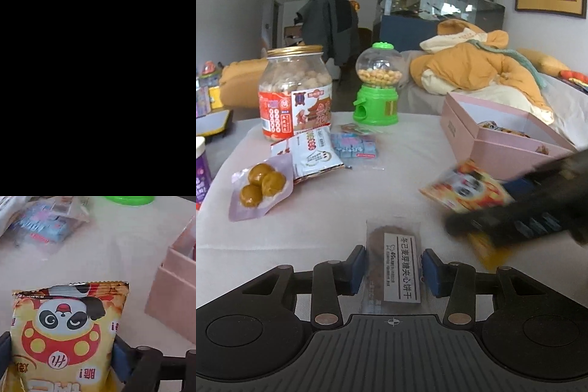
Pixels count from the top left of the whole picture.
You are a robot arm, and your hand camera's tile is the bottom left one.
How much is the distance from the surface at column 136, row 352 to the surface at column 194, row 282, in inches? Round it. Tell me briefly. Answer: They're about 3 inches apart.
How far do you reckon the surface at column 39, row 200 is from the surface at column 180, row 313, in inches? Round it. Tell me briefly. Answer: Straight line: 9 inches.
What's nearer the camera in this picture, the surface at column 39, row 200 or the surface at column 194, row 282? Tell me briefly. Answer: The surface at column 194, row 282 is closer to the camera.
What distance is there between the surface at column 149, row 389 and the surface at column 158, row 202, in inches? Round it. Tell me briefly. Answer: Around 12 inches.
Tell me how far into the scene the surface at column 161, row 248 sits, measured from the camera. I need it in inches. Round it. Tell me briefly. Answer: It's 10 inches away.
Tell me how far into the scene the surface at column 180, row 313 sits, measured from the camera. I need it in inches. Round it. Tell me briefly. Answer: About 7 inches from the camera.
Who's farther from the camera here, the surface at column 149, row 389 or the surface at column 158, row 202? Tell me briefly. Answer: That would be the surface at column 158, row 202.
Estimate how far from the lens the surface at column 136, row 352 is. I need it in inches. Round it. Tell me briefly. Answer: 4 inches, roughly.
